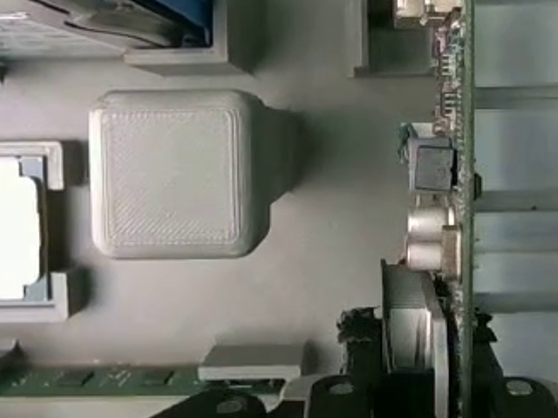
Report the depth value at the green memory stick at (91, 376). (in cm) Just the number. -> 26.2
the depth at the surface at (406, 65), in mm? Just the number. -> 222
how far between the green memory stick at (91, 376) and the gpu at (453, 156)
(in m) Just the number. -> 0.181
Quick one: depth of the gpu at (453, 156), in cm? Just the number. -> 12.9
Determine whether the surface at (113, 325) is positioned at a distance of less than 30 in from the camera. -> yes
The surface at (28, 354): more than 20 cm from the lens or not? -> yes
